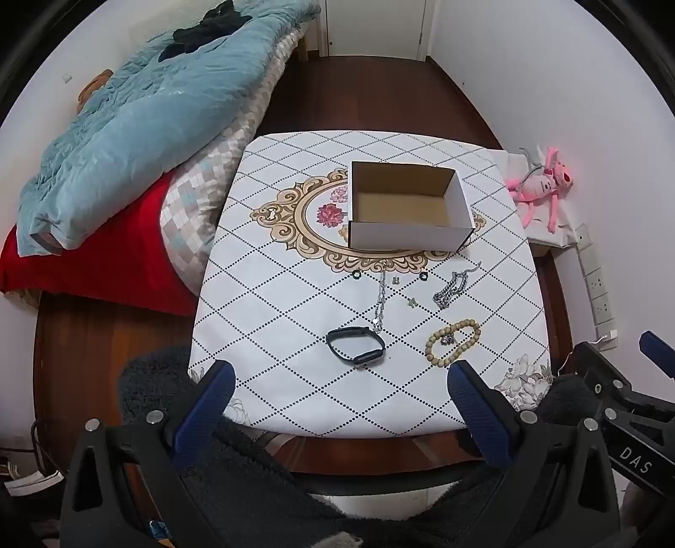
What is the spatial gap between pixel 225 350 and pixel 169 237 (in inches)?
9.44

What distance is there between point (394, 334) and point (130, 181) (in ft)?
1.683

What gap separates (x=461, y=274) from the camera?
37.3 centimetres

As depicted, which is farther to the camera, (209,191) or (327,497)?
(209,191)

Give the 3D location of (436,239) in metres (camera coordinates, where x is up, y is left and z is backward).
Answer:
(0.069, -0.141, -0.355)

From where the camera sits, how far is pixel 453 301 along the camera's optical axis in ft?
1.179

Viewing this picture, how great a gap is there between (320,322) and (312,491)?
0.257 m

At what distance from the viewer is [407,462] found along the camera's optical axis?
2.066ft

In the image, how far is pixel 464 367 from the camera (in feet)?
0.312

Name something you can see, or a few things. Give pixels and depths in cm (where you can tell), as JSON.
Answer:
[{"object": "desk", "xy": [270, 295], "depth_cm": 36.6}, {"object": "open box", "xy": [407, 228], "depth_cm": 33.3}, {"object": "bead bracelet", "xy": [454, 340]}]

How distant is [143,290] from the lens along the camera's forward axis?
1.615 ft

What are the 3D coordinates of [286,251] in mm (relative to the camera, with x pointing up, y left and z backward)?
(54, 81, -391)

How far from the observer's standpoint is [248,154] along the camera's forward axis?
1.559ft

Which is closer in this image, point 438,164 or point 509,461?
point 509,461

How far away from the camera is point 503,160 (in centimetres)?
78.2

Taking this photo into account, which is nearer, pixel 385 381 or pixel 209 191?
pixel 385 381

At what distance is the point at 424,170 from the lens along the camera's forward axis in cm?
37.6

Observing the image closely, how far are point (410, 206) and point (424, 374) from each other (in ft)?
0.890
